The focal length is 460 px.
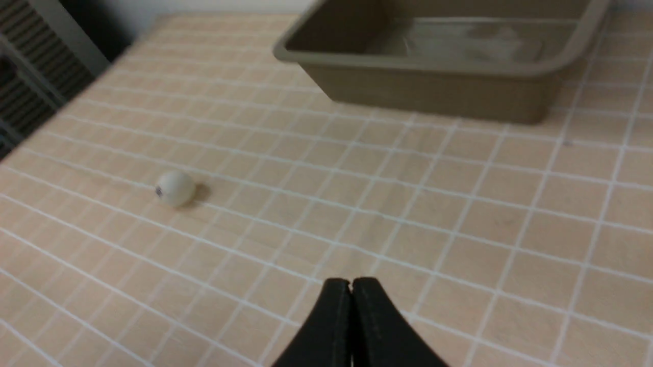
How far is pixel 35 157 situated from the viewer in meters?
0.710

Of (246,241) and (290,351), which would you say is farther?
(246,241)

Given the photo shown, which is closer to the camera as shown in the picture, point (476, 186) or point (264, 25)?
point (476, 186)

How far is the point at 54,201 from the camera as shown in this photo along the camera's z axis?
2.001 feet

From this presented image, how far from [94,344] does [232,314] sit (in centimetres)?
14.0

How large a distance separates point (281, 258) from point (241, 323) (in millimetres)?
66

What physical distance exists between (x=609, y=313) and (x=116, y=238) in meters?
0.471

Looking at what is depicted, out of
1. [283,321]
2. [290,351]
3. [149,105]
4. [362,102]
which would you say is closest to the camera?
[290,351]

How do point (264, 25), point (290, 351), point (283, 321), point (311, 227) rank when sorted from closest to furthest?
point (290, 351)
point (283, 321)
point (311, 227)
point (264, 25)

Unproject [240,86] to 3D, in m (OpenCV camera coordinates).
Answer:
(-0.136, -0.149, 0.652)

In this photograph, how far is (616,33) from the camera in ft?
1.533

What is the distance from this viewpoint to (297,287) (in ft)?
1.280

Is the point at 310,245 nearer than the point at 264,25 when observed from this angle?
Yes

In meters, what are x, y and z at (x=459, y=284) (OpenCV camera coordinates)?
(0.091, 0.069, 0.343)

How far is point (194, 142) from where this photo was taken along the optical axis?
59.2 cm

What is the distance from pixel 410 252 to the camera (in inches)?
14.78

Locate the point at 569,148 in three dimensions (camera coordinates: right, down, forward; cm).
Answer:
(19.6, -3.7, 39.2)

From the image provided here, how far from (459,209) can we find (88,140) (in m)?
0.570

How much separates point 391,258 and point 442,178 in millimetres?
92

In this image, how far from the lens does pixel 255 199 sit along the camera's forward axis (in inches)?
18.92

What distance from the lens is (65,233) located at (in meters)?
0.554

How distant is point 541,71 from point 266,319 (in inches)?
11.23

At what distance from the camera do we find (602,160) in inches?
14.65
